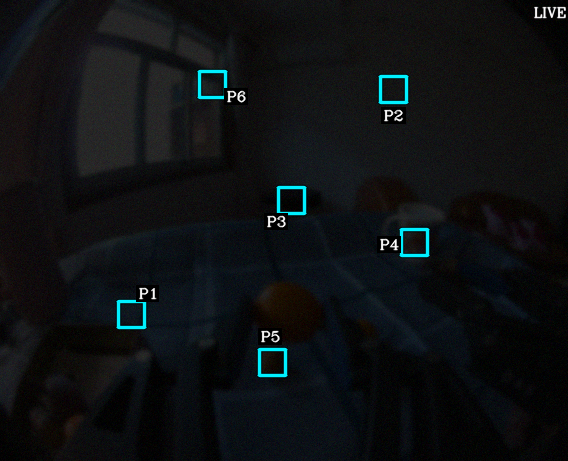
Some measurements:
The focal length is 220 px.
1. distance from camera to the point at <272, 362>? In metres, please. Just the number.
0.167
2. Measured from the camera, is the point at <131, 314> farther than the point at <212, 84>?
no
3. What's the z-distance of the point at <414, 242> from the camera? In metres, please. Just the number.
0.352
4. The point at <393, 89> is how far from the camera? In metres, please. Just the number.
1.781
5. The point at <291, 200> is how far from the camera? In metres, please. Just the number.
2.071
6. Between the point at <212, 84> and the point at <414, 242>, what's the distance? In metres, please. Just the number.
2.425
